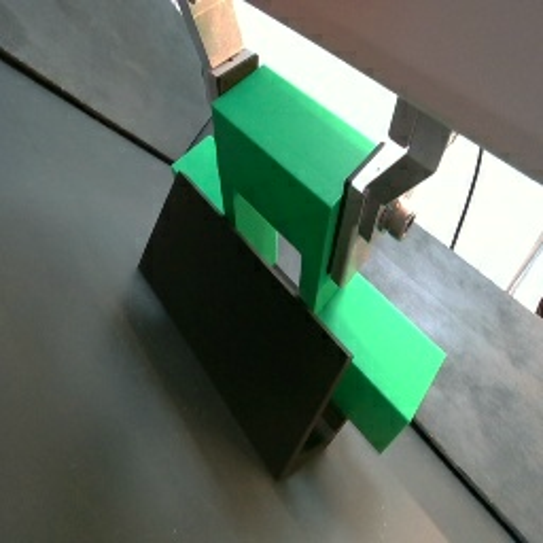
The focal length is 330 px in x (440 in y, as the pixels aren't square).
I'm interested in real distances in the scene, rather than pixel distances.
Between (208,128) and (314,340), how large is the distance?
50.4 cm

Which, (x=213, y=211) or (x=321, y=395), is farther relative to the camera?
(x=213, y=211)

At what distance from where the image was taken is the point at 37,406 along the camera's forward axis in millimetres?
90

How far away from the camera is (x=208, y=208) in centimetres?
16.8

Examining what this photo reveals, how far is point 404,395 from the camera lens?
0.453 ft

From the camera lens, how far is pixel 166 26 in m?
0.508

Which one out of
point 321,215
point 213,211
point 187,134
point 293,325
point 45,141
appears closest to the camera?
point 321,215

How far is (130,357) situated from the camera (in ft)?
0.425

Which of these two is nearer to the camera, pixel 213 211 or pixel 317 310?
pixel 317 310

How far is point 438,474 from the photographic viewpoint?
266mm

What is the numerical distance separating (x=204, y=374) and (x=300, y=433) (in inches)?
1.98

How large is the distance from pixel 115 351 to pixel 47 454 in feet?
0.151

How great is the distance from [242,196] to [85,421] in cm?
8.7

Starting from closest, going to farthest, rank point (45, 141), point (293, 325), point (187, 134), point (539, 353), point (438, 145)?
point (438, 145) → point (293, 325) → point (45, 141) → point (539, 353) → point (187, 134)

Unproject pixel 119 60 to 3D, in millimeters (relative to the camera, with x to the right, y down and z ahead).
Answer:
(-190, -210, 432)

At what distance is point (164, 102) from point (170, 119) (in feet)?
0.066

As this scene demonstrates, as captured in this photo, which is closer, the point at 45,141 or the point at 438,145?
the point at 438,145

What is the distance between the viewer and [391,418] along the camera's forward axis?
14.1 cm

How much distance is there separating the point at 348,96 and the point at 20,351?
25.41 inches

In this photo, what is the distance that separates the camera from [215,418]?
5.38 inches

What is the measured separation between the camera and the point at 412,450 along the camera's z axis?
268 millimetres

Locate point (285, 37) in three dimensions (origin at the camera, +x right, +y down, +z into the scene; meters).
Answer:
(0.042, -0.372, 0.692)

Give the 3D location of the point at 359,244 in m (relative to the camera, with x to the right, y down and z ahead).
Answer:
(0.034, -0.008, 0.121)
